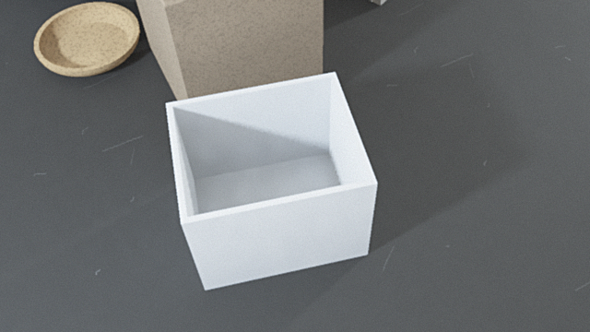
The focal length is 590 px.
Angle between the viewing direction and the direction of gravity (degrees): 37°
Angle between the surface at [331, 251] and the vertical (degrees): 0°
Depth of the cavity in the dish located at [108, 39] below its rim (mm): 9 mm
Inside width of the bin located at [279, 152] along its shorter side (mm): 59 mm
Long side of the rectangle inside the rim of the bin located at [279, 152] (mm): 73 mm
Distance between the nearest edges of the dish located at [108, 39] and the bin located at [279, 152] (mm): 93 mm
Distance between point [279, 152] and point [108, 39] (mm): 150 mm
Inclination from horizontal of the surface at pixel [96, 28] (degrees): 0°
